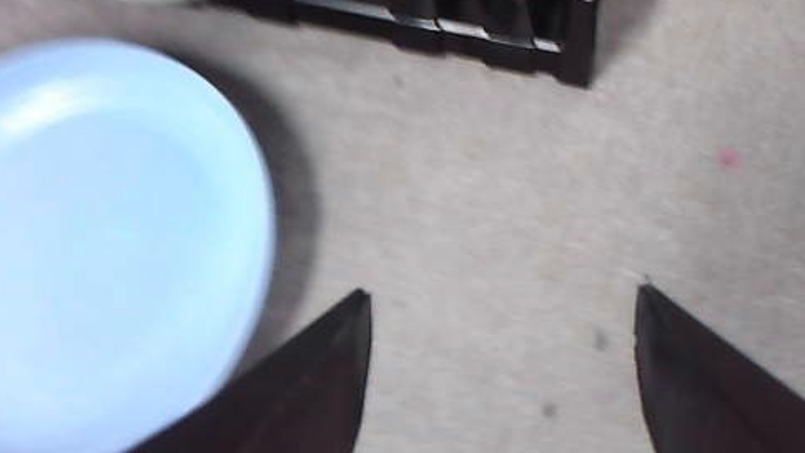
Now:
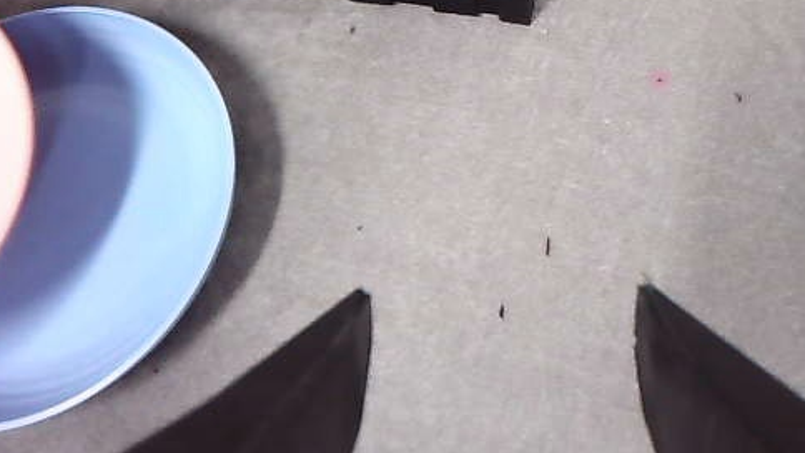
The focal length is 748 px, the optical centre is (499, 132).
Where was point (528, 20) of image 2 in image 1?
[585, 84]
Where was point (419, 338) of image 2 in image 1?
[458, 433]
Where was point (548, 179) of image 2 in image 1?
[602, 263]
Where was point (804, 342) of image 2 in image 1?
out of view
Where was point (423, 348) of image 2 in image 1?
[461, 445]
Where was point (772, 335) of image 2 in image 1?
out of view
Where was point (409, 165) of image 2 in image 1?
[453, 237]
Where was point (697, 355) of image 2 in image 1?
on the gripper
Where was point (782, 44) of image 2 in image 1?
out of view
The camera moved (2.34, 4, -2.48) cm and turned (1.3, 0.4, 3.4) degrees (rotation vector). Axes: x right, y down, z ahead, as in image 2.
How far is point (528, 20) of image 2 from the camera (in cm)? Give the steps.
In image 1: (585, 84)
Lens distortion: small
Corrected for the turn = (585, 84) rotated by (-1.3, -0.4, -3.4) degrees = (577, 96)
Parallax in y = 96 − 20 = 76 px
Pixels from centre = 96 − 132 = -36 px
Depth = (focal length × move down − pixels from centre × move ahead) ÷ parallax = (748 × 4 − (-36) × (-2.48)) ÷ 76 = (2992 − 89.28) ÷ 76 = 2902.72 ÷ 76 = 38.2 cm
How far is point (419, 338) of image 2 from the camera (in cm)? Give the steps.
In image 1: (458, 433)
Lens distortion: small
Corrected for the turn = (458, 433) rotated by (-1.3, -0.4, -3.4) degrees = (471, 455)
Parallax in y = 455 − 338 = 117 px
Pixels from centre = 455 − 132 = 323 px
Depth = (focal length × move down − pixels from centre × move ahead) ÷ parallax = (748 × 4 − 323 × (-2.48)) ÷ 117 = (2992 − (-801.04)) ÷ 117 = 3793.04 ÷ 117 = 32.4 cm
